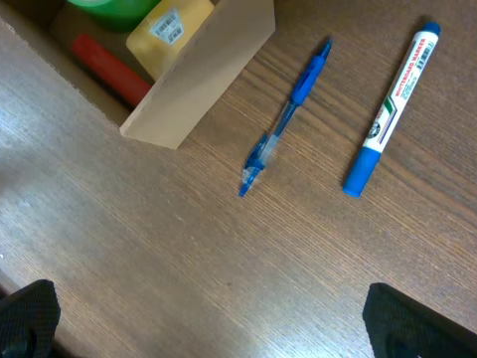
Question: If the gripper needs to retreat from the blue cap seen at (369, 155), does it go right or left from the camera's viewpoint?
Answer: Left.

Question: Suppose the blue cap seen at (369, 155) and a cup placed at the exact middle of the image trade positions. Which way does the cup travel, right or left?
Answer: Right.

